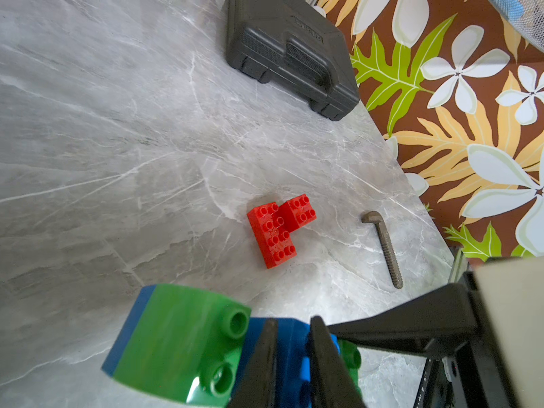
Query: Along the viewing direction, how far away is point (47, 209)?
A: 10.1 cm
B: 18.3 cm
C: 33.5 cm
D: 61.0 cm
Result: B
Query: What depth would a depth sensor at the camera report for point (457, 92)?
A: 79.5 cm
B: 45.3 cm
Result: B
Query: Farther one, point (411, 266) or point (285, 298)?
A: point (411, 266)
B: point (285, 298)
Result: A
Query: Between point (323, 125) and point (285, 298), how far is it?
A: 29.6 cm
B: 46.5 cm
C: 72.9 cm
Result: A
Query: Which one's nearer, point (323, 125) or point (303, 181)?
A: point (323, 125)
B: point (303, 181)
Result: B
